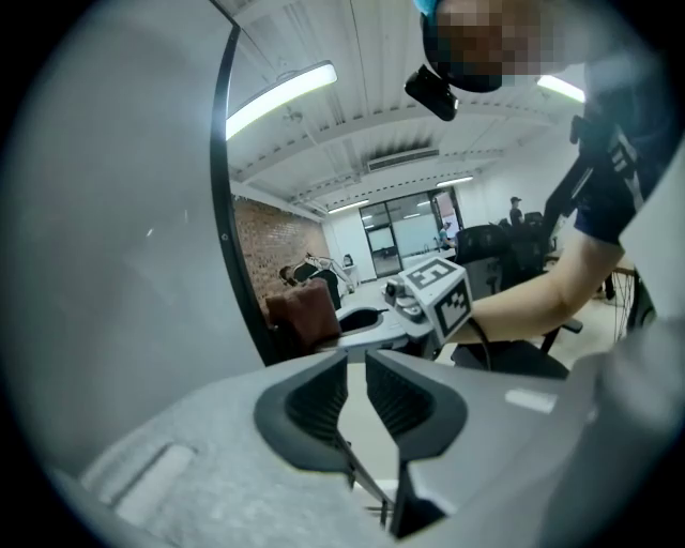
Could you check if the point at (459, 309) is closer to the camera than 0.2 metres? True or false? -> True
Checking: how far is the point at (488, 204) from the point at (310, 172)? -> Around 4.39 metres
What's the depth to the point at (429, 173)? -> Around 3.48 metres
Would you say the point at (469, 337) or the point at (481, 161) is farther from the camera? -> The point at (481, 161)
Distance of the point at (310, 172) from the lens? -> Around 2.51 metres
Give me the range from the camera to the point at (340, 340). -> Around 0.16 metres
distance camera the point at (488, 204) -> Around 3.32 metres
